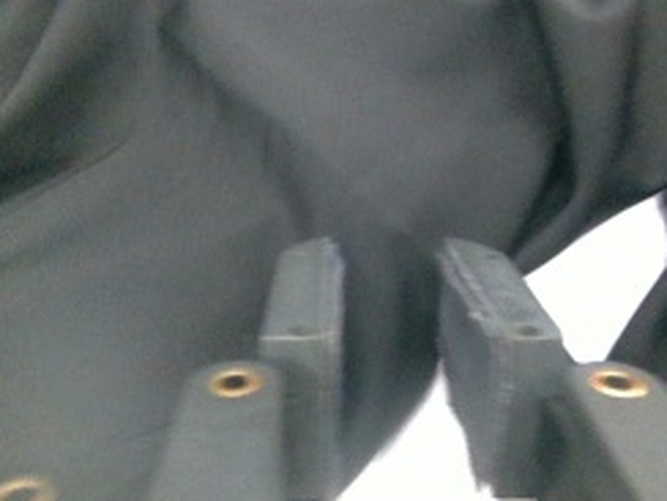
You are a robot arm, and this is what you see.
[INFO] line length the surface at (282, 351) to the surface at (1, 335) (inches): 2.7
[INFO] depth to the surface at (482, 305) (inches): 3.2
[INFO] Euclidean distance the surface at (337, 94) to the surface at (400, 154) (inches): 0.9
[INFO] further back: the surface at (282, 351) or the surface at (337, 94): surface at (337, 94)
